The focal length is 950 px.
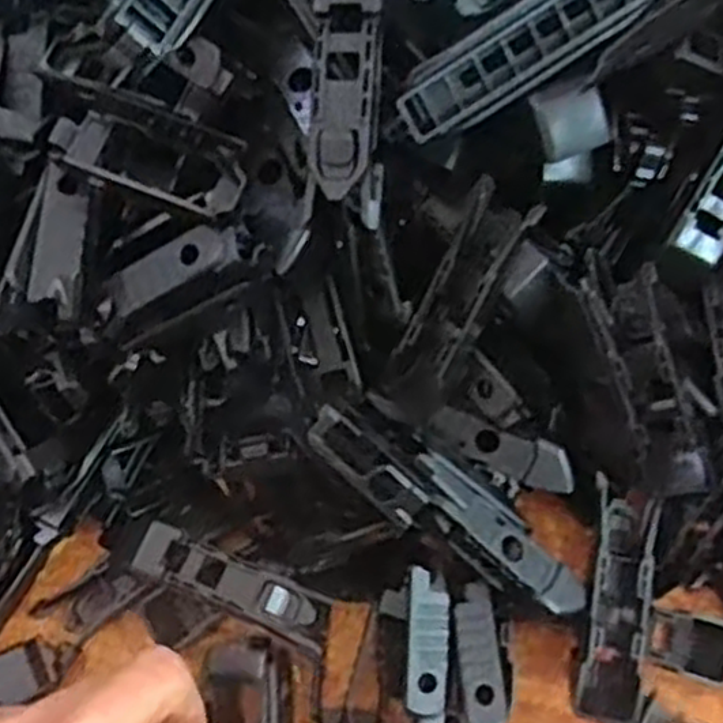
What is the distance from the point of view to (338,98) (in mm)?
229

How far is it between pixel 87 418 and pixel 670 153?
0.185 m

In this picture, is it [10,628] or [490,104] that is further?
[10,628]

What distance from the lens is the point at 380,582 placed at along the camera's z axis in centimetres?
28.4

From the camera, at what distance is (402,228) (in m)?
0.270

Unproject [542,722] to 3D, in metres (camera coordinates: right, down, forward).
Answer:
(0.054, 0.108, 0.288)

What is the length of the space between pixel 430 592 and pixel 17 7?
198 mm

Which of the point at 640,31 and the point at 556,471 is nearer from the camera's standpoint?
the point at 640,31

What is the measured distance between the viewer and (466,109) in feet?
0.785

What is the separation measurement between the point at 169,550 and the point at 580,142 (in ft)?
0.530

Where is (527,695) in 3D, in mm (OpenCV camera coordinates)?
(50, 101, 290)

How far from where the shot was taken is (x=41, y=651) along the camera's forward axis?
28.6cm

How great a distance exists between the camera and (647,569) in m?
0.274

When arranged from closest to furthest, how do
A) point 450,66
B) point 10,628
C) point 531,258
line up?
point 450,66 → point 531,258 → point 10,628

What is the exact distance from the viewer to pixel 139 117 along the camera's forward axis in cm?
24.3

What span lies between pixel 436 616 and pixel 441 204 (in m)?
0.118

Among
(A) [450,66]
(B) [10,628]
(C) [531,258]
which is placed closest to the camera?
(A) [450,66]

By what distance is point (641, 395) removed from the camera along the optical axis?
10.95 inches

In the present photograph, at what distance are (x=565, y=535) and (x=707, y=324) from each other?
0.262 ft

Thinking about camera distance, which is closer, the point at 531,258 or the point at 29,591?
the point at 531,258

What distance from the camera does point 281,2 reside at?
0.843 feet

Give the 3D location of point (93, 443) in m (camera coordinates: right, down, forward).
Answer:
(-0.080, 0.024, 0.281)

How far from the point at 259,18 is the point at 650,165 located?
0.379ft
